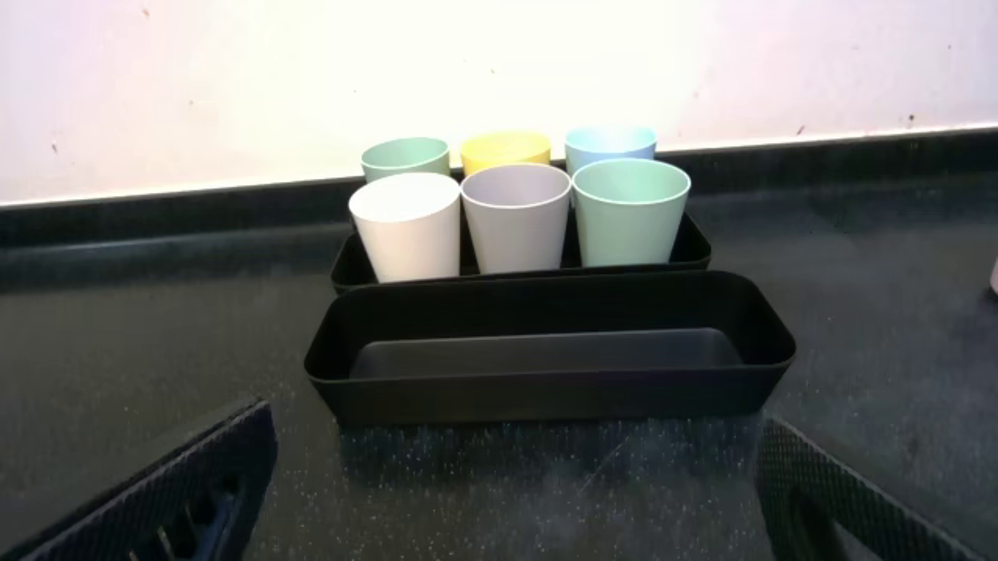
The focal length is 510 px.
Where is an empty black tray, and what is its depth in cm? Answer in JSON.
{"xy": [545, 351], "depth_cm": 33.3}
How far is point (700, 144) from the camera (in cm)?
49.0
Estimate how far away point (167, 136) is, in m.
0.498
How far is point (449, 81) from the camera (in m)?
0.466
